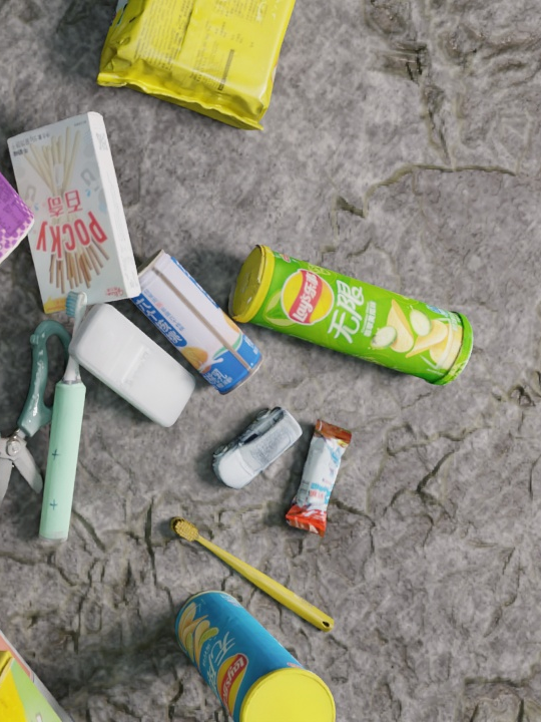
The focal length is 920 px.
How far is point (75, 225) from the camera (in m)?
0.774
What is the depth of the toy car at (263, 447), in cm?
84.8
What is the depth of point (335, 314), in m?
0.804
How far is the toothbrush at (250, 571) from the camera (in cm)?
86.1
